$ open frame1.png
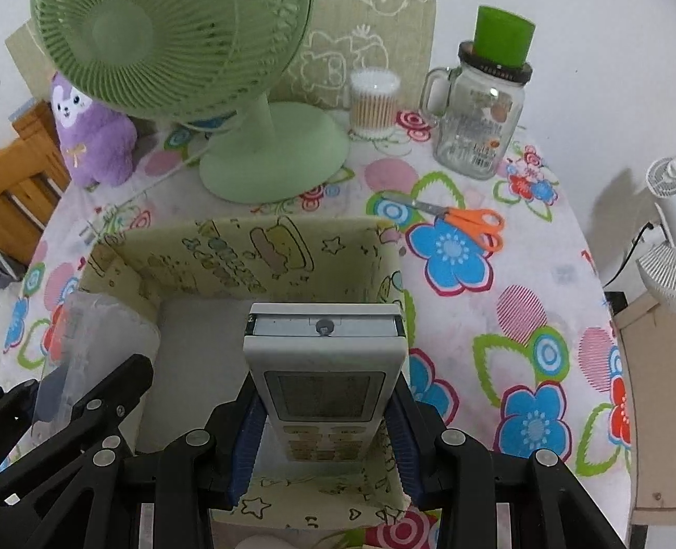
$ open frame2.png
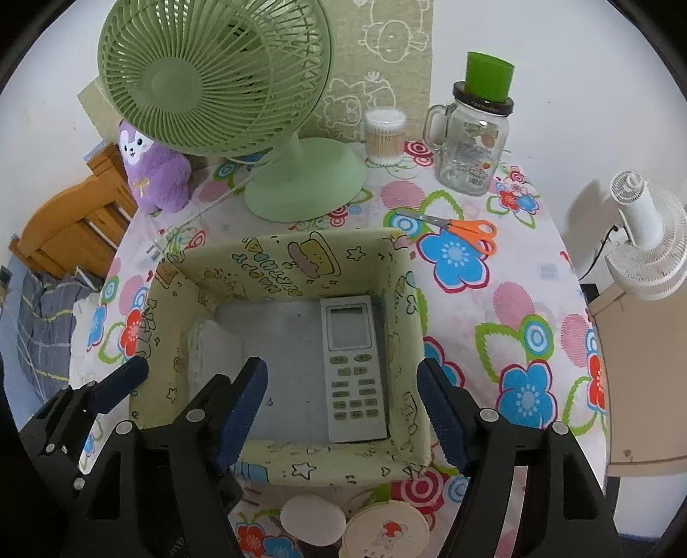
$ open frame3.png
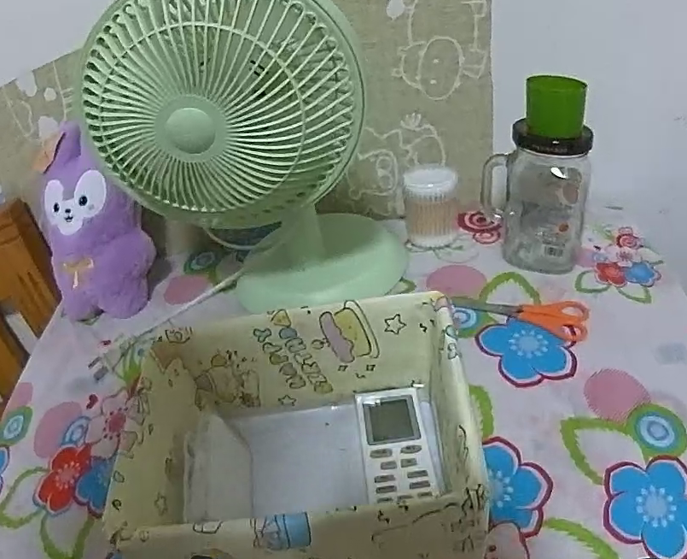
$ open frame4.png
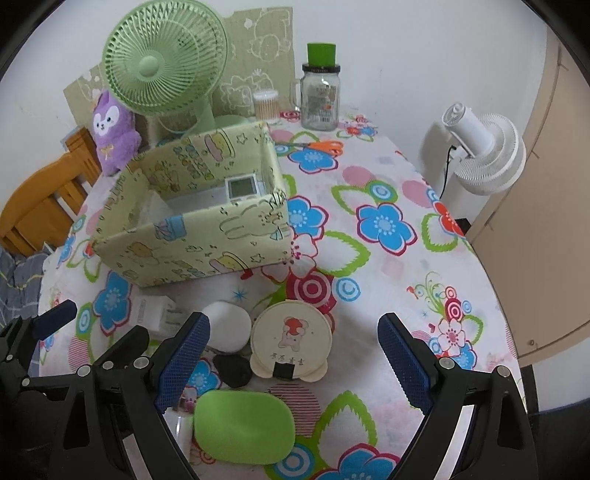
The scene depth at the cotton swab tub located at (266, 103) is 40 centimeters.
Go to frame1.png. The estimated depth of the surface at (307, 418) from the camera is 11 centimeters.
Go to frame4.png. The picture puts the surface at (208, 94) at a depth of 27 centimeters.
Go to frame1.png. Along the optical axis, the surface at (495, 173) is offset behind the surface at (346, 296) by 8 centimeters.
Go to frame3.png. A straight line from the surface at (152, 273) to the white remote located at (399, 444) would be 42 centimeters long.
